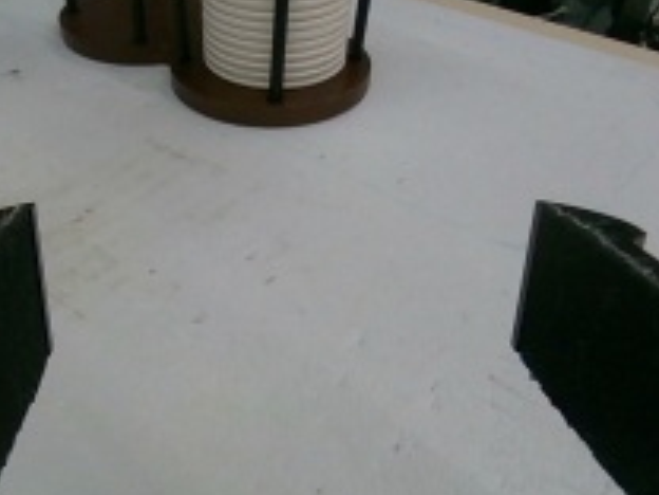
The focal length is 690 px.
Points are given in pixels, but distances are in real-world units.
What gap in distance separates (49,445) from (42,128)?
0.189m

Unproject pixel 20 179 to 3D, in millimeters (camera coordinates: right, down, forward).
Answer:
(-138, -31, 293)

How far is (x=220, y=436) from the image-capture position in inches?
7.90

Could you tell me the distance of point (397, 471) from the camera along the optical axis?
198 millimetres

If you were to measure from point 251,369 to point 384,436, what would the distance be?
0.047 metres

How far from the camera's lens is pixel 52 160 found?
30.7cm

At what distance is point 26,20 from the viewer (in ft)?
1.399

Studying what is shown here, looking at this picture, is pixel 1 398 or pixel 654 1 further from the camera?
pixel 654 1

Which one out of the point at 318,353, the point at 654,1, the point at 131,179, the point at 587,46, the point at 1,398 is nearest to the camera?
the point at 1,398

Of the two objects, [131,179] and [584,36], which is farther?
[584,36]

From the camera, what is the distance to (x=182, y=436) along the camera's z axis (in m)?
0.199

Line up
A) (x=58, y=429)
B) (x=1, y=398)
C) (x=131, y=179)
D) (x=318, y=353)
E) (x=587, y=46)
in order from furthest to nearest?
(x=587, y=46), (x=131, y=179), (x=318, y=353), (x=58, y=429), (x=1, y=398)

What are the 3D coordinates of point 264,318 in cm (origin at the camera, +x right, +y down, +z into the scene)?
(-2.3, 2.5, 24.0)

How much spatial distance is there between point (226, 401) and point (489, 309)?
0.331 feet

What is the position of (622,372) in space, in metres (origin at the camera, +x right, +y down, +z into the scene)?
(0.037, 0.016, 0.093)

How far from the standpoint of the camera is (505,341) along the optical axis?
0.242 m

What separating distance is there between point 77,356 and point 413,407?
110 millimetres

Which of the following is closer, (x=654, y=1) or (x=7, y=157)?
(x=7, y=157)

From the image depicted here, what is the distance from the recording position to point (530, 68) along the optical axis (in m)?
0.409

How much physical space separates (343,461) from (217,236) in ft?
0.363

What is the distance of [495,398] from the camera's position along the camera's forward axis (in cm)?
22.2

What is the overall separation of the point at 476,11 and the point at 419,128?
16.1cm

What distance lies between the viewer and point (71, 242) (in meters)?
0.263
